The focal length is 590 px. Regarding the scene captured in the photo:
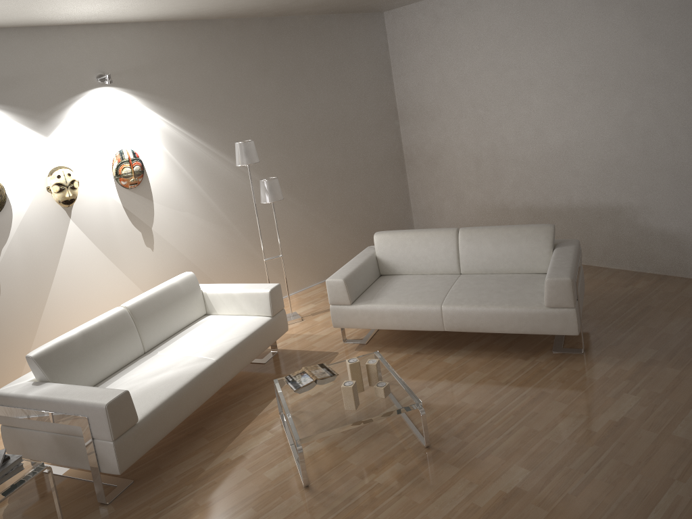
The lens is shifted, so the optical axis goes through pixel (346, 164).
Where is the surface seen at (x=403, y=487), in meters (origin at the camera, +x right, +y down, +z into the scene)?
(0.28, 1.58, 2.90)

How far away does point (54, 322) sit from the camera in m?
4.60

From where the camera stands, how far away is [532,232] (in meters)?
4.46

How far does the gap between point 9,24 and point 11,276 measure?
72.9 inches

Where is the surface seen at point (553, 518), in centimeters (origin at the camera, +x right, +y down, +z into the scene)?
(89, 153, 256)

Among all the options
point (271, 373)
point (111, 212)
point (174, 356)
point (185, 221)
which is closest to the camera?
point (174, 356)

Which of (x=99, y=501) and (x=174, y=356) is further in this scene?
(x=174, y=356)

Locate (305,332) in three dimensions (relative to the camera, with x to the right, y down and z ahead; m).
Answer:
(-0.35, 1.42, 5.01)

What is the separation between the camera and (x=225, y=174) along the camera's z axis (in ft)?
18.3

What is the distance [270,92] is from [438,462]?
383cm

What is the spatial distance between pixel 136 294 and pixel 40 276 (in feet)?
2.57

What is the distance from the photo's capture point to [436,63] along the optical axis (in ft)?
21.2

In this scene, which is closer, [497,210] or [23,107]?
[23,107]

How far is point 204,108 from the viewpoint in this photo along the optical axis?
5428 mm

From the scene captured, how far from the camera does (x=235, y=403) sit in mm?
3991

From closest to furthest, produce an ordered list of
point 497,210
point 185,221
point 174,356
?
1. point 174,356
2. point 185,221
3. point 497,210

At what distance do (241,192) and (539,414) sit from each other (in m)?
3.34

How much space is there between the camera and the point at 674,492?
2596 mm

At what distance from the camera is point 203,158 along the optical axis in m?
5.42

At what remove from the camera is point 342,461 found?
3177 millimetres

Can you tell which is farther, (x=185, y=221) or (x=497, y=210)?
(x=497, y=210)

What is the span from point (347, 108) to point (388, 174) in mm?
966

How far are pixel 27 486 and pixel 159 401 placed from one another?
0.92 metres
